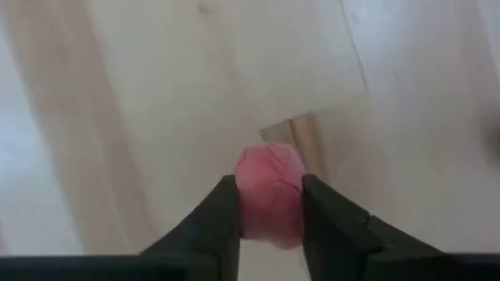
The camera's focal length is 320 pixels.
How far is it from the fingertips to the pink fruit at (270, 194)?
1.6 centimetres.
